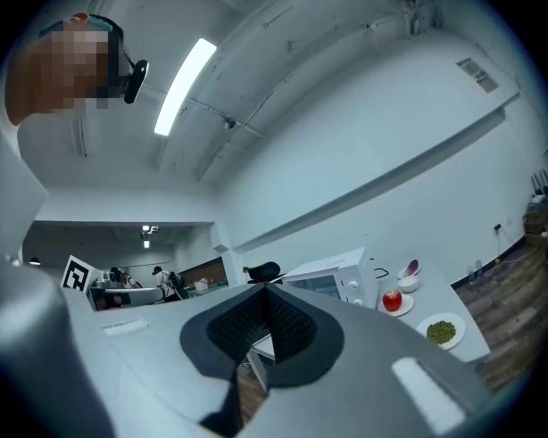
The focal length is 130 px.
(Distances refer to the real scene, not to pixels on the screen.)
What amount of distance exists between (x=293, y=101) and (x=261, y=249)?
2463 mm

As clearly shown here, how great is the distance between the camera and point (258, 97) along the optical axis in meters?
1.580

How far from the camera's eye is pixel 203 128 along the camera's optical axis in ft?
5.926

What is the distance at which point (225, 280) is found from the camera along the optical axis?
301.0 centimetres

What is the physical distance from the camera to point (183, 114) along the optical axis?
4.663ft

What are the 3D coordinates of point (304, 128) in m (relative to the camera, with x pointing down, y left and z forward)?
(-1.225, -0.424, 1.613)

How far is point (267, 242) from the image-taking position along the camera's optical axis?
2.220 m

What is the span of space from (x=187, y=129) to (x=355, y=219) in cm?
272.4

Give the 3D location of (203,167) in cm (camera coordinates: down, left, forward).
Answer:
(-108.3, 147.8, 251.5)

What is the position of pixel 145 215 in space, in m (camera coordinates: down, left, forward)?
(-0.054, 2.080, 1.689)

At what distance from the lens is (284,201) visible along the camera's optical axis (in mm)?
1838

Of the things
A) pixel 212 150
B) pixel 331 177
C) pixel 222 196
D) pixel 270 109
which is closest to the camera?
pixel 331 177

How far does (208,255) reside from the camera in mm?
3334

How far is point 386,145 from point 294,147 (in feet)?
3.651

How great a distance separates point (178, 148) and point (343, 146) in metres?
2.590

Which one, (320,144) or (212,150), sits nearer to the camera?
(320,144)

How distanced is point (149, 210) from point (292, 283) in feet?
8.079

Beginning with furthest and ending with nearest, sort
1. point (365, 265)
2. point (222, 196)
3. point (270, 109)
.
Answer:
point (222, 196) → point (270, 109) → point (365, 265)

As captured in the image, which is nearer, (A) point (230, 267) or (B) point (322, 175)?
(B) point (322, 175)

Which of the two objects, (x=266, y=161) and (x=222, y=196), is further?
(x=222, y=196)

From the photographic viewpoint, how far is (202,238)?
3542 millimetres

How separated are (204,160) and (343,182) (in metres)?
2.532

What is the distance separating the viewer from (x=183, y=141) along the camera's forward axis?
184.9cm
